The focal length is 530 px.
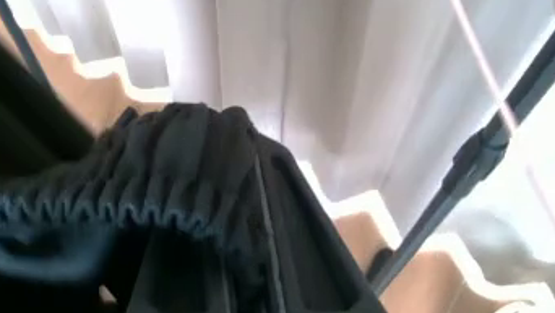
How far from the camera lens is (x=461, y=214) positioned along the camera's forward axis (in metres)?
1.207

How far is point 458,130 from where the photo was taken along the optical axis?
0.884 metres

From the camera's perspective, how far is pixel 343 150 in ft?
3.614

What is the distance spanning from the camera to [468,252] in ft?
4.221

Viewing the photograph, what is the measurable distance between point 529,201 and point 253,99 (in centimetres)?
52.5

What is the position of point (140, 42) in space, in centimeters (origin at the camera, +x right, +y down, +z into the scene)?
(-33.5, -27.9, 126.8)

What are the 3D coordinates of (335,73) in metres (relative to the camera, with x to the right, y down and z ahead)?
(0.098, -0.147, 0.972)

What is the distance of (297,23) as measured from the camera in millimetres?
913

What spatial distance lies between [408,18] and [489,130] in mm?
366

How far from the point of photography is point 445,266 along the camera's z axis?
1.308 m

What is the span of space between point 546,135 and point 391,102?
236 millimetres

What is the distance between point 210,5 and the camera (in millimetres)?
970

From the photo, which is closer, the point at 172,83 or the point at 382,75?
the point at 382,75

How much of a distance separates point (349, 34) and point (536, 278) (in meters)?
0.660

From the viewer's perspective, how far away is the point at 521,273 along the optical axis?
3.796 feet

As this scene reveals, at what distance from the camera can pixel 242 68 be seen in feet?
3.193

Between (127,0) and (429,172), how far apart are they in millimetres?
716

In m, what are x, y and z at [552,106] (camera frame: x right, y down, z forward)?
(0.399, -0.074, 0.853)

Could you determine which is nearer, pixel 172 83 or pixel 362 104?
pixel 362 104

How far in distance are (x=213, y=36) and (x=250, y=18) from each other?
202 mm
